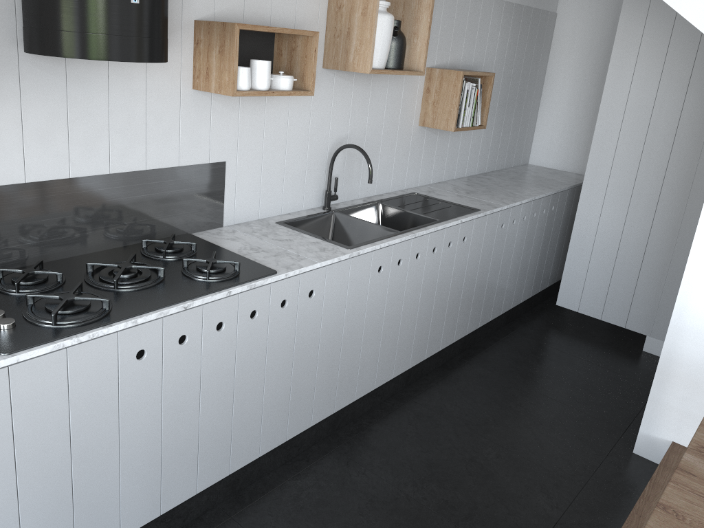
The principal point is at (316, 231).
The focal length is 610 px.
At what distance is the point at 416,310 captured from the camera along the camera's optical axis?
10.1ft

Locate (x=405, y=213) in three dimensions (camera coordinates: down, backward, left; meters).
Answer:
(-0.10, -3.29, -0.48)

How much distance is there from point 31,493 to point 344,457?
1.35 m

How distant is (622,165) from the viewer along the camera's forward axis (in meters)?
3.80

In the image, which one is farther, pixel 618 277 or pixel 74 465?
pixel 618 277

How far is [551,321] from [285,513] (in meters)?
2.64

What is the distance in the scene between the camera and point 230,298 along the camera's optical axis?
6.78 ft

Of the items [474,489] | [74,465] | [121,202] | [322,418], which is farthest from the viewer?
[322,418]

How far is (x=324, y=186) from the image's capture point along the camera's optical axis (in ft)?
10.4

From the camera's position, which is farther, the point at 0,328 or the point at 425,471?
the point at 425,471

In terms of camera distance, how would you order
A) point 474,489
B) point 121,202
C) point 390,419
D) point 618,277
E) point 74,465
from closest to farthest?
1. point 74,465
2. point 121,202
3. point 474,489
4. point 390,419
5. point 618,277

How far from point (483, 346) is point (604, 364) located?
0.72 meters

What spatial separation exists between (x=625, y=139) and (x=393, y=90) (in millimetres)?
1542

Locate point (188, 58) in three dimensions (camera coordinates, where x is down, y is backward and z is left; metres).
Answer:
(-0.67, -2.36, 0.50)

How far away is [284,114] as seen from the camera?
2.83m

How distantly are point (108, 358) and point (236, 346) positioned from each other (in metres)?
0.51

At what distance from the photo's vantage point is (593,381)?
11.4 ft

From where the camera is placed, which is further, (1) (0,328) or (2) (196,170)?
(2) (196,170)

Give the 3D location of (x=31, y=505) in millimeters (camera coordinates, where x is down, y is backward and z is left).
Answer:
(766, -1696, 793)

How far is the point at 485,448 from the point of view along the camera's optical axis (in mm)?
2791

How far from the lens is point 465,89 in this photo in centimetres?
353

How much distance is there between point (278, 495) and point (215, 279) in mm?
943

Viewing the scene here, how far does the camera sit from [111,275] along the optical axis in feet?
6.82
